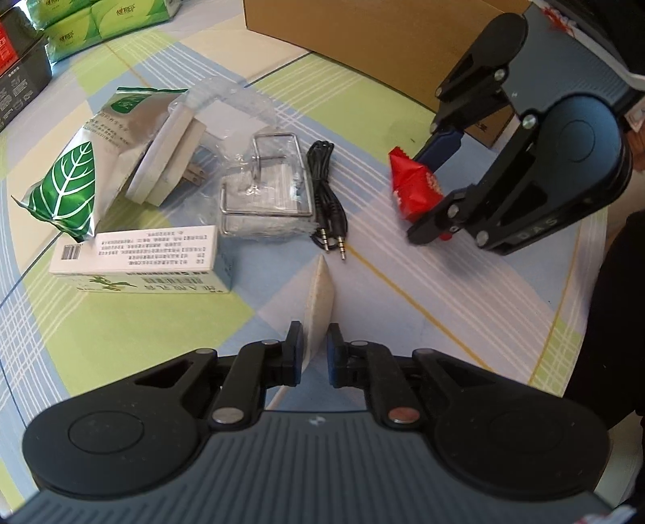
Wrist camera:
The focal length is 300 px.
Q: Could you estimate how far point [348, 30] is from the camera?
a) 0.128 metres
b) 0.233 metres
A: b) 0.233 metres
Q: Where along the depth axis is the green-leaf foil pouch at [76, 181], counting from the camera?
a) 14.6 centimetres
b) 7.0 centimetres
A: a) 14.6 centimetres
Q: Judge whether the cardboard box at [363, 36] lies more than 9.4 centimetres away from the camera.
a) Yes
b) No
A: a) Yes
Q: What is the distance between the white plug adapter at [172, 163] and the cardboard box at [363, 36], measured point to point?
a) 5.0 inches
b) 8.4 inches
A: b) 8.4 inches
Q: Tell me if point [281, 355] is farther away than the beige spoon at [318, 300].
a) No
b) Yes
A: a) No
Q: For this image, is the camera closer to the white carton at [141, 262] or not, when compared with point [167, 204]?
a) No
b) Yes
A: b) Yes
